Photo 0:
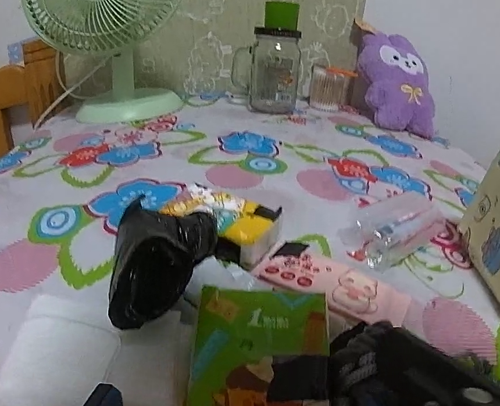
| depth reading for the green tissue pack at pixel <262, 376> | 11.6 centimeters |
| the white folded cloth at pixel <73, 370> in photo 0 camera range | 12.1 centimeters |
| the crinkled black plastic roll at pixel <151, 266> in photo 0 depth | 12.8 centimeters |
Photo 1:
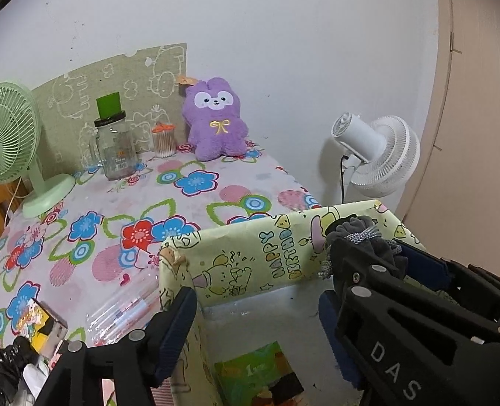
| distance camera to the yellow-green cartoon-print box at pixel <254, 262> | 17.5 centimeters |
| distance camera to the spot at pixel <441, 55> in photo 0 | 65.7 centimeters |
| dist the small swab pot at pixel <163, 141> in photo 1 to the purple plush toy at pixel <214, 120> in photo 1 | 13.3 centimeters |
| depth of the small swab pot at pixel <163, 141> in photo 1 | 49.6 centimeters |
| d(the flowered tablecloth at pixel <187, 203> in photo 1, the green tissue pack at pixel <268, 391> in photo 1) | 29.5 centimeters |
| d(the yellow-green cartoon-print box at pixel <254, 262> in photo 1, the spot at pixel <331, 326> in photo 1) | 11.0 centimeters |
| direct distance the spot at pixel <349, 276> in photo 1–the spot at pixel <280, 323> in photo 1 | 11.9 centimeters |
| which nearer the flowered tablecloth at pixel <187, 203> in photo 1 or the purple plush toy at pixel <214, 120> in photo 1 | The flowered tablecloth |
